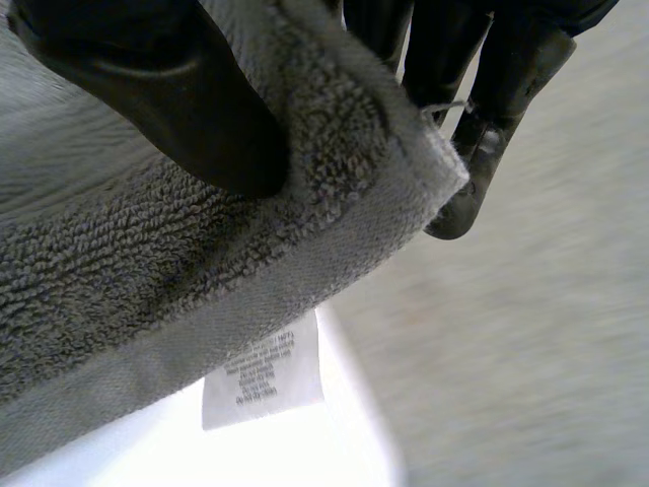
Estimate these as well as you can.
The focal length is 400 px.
[request] does the surface at x=602, y=352 exceed 30cm in distance from the camera
Reply YES or NO.
[reply] YES
[request] how far away is the surface at x=602, y=352 from the surface at x=615, y=283
Answer in a sentence.
[reply] Measured point to point, the surface at x=615, y=283 and the surface at x=602, y=352 are 8.8cm apart.
[request] In terms of distance to the camera, which is greater: the surface at x=615, y=283 or the surface at x=413, y=375? Answer in a sentence.
[reply] As for the surface at x=615, y=283 and the surface at x=413, y=375, the farther away is the surface at x=413, y=375.
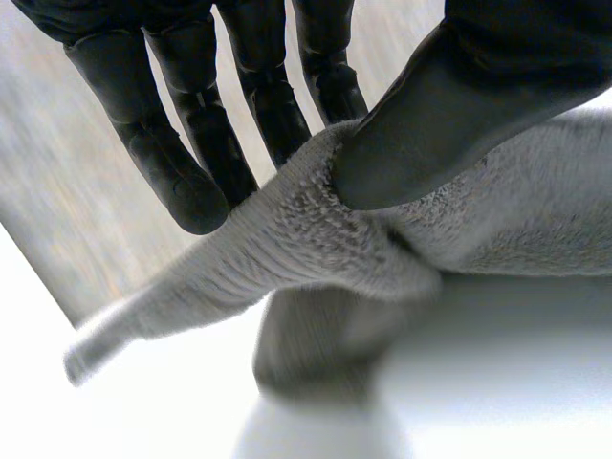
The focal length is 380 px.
[request] does the surface at x=88, y=98 exceed 38cm in distance from the camera
Reply YES or NO.
[reply] YES
[request] how far away is the surface at x=8, y=295 from the surface at x=157, y=214
Answer in a sentence.
[reply] Measured point to point, the surface at x=157, y=214 and the surface at x=8, y=295 are 24.2cm apart.
